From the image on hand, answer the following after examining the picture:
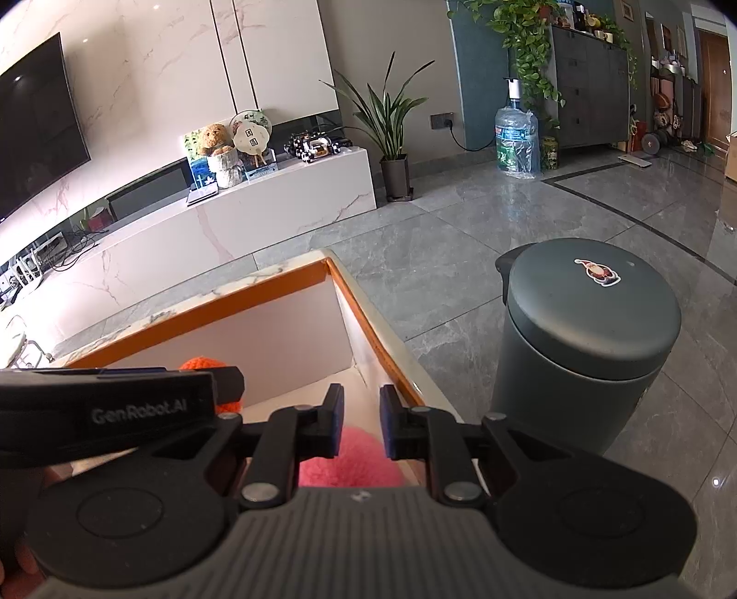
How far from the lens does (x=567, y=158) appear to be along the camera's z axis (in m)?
1.93

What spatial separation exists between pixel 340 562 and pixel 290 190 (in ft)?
4.85

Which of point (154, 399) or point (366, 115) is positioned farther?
point (366, 115)

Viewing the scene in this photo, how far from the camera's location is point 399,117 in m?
1.40

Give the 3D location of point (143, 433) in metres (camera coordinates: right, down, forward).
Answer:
(-0.057, 0.032, 0.073)

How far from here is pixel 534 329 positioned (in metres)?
0.34

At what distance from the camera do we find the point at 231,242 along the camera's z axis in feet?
4.57

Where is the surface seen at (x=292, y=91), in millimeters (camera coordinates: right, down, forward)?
(-328, -1025, 1360)

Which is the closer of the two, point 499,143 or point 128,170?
point 128,170

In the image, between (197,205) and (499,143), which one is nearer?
(197,205)

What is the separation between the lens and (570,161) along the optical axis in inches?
74.30

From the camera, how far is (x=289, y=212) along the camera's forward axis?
1436 millimetres

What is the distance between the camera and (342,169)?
142.5cm

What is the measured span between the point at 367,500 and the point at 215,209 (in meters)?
1.45

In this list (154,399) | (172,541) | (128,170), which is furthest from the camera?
(128,170)

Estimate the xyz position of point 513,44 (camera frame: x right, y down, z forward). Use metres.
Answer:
(0.921, -1.628, 1.491)

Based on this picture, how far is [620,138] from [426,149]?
5.933 ft

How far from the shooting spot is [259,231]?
1.42 metres

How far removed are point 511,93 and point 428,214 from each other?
96.1 centimetres

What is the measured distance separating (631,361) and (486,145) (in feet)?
6.75

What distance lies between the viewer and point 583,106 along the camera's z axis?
165.3cm

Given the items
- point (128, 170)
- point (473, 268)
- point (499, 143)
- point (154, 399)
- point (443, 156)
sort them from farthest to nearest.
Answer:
1. point (443, 156)
2. point (499, 143)
3. point (128, 170)
4. point (473, 268)
5. point (154, 399)

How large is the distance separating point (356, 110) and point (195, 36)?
896mm
